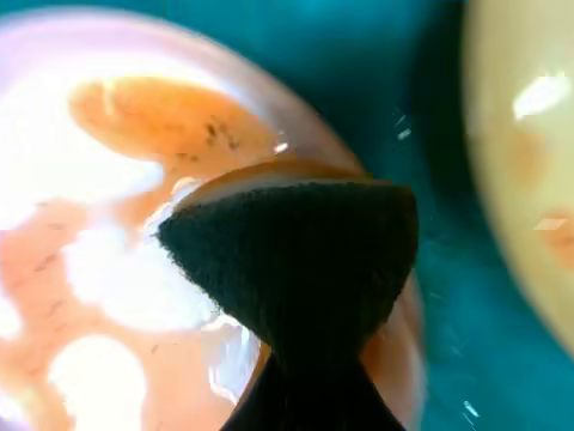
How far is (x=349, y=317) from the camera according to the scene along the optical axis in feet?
0.237

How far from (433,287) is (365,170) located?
4.3cm

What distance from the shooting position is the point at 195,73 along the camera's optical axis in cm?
12.0

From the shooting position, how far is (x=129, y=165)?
0.131 meters

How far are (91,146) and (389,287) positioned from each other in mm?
109

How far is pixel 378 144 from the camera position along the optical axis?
11.3 cm

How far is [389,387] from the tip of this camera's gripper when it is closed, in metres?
0.047

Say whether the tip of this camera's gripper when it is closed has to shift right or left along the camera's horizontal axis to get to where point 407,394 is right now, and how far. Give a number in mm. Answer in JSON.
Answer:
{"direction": "right", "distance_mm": 34}

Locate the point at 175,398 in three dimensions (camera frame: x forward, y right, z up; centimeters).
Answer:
(14.9, -4.2, -6.9)

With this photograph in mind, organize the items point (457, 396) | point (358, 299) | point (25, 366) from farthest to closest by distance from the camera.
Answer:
point (25, 366) > point (457, 396) > point (358, 299)

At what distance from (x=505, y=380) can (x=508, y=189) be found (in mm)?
63

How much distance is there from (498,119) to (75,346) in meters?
0.166

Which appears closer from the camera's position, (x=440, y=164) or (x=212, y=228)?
(x=212, y=228)

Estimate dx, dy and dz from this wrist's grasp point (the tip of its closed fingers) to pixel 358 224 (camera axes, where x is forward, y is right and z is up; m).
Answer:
(-0.021, 0.008, 0.033)

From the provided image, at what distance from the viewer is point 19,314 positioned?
15.5 centimetres

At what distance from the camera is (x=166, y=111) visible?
124mm

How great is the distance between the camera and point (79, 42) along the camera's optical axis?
125mm

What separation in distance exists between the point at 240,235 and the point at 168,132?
0.215 ft

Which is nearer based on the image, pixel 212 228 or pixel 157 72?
pixel 212 228

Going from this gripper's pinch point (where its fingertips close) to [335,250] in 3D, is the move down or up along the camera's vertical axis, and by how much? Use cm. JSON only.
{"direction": "up", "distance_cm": 2.8}

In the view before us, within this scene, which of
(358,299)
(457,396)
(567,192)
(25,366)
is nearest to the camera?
(358,299)

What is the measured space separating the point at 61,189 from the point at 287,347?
107 mm

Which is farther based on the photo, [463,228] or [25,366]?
[25,366]

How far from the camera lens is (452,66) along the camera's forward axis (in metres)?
0.103

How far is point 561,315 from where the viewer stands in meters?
0.110

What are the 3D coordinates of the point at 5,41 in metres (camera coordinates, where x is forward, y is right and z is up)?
(0.129, -0.090, 0.056)

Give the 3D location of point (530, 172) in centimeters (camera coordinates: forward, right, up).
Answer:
(10.4, 6.8, 1.2)
